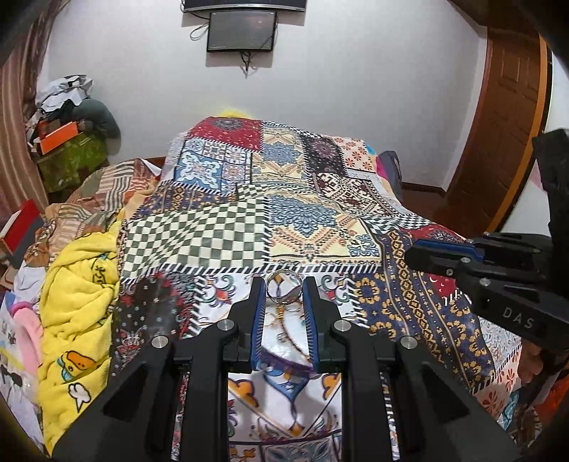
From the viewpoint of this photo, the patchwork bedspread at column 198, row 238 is 28.4 centimetres away.
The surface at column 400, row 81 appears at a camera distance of 117.1 centimetres.
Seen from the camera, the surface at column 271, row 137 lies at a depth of 71.1 centimetres.
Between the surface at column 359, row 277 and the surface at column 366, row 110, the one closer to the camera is the surface at column 359, row 277.
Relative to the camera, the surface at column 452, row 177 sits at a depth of 169.8 centimetres.
